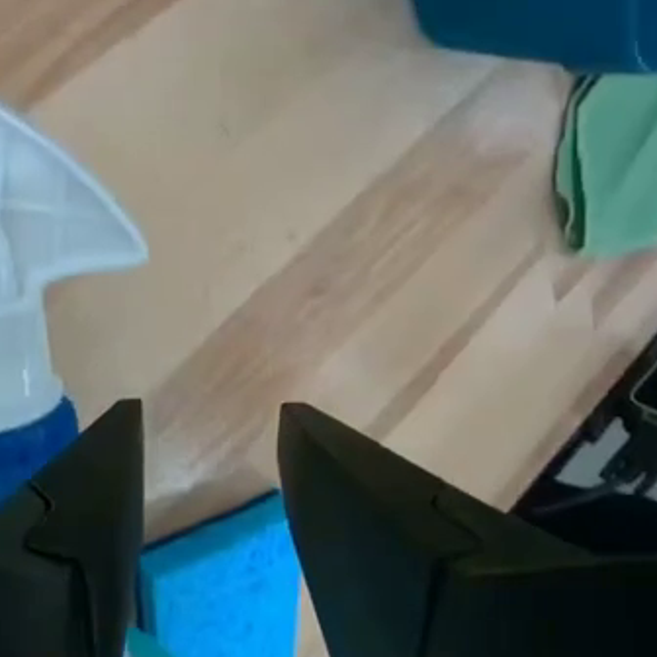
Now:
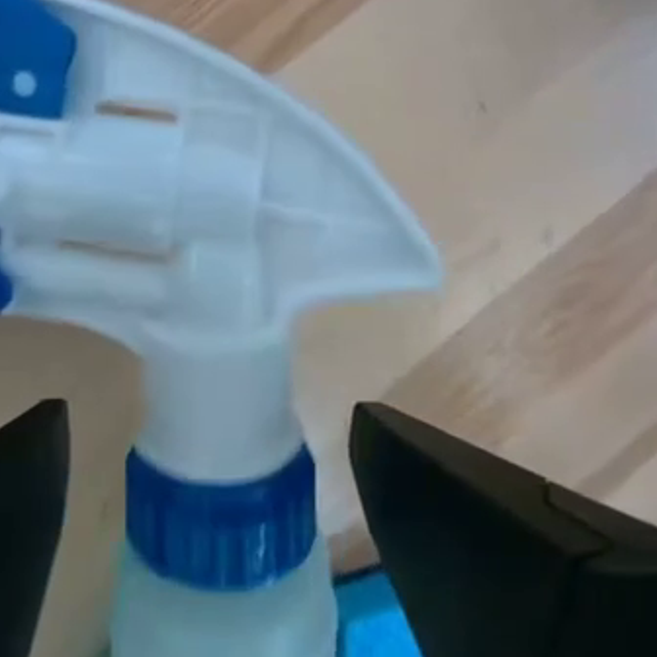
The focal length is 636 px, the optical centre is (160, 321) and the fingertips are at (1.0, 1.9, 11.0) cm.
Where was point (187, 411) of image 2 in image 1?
out of view
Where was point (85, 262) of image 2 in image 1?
out of view
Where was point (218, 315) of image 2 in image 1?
out of view
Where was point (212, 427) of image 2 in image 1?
out of view
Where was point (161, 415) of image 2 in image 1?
out of view
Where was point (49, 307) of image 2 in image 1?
out of view
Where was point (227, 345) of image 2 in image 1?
out of view
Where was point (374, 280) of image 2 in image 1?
[96, 259]
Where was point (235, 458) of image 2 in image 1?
[4, 410]
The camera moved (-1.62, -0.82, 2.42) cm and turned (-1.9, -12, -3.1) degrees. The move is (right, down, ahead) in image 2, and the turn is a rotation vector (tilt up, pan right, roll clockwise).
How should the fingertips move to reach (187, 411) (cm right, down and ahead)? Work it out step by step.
Same point in image 1: out of view, so can't triangulate
Estimated depth ~ 9.5 cm
Right of the camera = (x - centre x) * depth / focal length = (187 - 160) * 9.5 / 636 = 0.4 cm
Down from the camera = (y - centre y) * depth / focal length = (411 - 321) * 9.5 / 636 = 1.3 cm
From the fingertips = (right, down, depth) - fingertips = (0.4, 1.3, 9.5) - (1.0, 1.9, 11.0) = (-0.6, -0.6, -1.5) cm
Would the fingertips close on that exact spot? maybe
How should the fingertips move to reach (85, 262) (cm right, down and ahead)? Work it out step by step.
Same point in image 1: out of view, so can't triangulate
Estimated depth ~ 9.3 cm
Right of the camera = (x - centre x) * depth / focal length = (85 - 160) * 9.3 / 636 = -1.1 cm
Down from the camera = (y - centre y) * depth / focal length = (262 - 321) * 9.3 / 636 = -0.9 cm
From the fingertips = (right, down, depth) - fingertips = (-1.1, -0.9, 9.3) - (1.0, 1.9, 11.0) = (-2.1, -2.8, -1.7) cm
Would the fingertips close on that exact spot? no
